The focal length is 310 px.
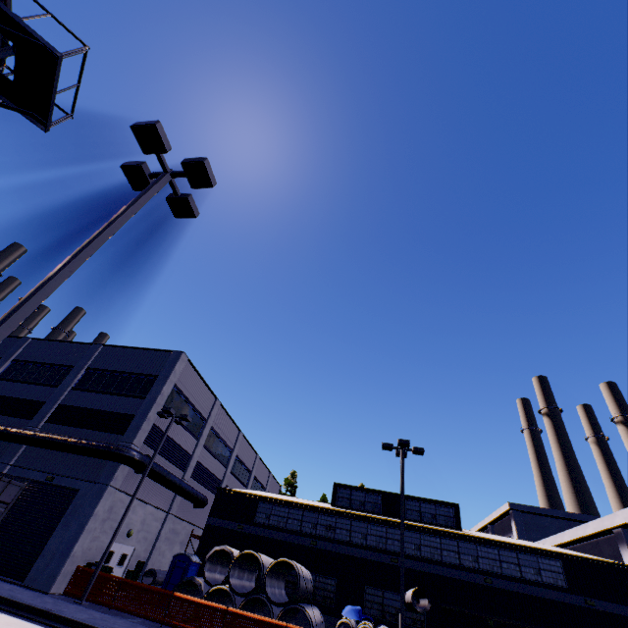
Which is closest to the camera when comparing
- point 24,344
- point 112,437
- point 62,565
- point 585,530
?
point 62,565

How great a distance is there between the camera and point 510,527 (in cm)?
4159

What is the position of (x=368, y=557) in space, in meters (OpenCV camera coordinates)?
(3.97, 17.79, 22.91)

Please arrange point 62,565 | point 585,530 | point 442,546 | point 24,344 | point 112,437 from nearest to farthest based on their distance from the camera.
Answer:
point 62,565, point 112,437, point 442,546, point 585,530, point 24,344

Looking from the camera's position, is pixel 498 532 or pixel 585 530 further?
pixel 498 532

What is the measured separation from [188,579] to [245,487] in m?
23.0

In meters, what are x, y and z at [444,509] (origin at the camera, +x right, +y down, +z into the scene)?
(11.24, 16.79, 26.94)

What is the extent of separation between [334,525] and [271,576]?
783 cm

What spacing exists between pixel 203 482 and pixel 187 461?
14.0 feet

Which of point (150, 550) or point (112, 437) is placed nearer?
point (112, 437)

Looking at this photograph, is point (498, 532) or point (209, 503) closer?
point (209, 503)

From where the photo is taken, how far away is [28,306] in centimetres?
507

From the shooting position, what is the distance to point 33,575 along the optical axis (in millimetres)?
16703

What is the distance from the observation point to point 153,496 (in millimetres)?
23453

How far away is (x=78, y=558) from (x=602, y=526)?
3550cm

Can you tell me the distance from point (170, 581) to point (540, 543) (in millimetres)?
35242

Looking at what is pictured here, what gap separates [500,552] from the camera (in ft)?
73.2

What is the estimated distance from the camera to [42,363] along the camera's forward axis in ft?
88.7

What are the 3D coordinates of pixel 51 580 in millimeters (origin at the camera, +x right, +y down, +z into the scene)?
(-13610, 13814, 16281)

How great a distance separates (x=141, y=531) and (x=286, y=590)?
11.1 m

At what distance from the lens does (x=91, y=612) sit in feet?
44.7

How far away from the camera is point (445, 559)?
2242cm

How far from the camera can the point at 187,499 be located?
25938 millimetres
